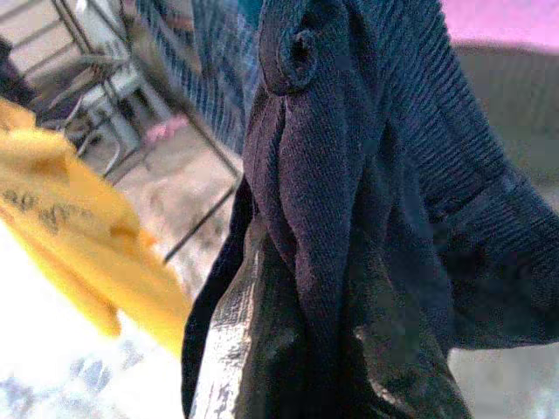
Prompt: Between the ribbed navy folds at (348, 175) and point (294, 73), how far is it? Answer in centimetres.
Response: 2.0 centimetres

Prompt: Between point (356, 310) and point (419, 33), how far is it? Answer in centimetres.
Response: 7.6 centimetres

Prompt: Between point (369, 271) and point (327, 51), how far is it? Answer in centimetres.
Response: 4.1 centimetres

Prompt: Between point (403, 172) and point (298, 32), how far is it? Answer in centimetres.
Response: 6.0 centimetres

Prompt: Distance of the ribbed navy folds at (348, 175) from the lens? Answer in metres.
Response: 0.063 metres

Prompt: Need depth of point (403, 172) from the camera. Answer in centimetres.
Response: 10.8 centimetres

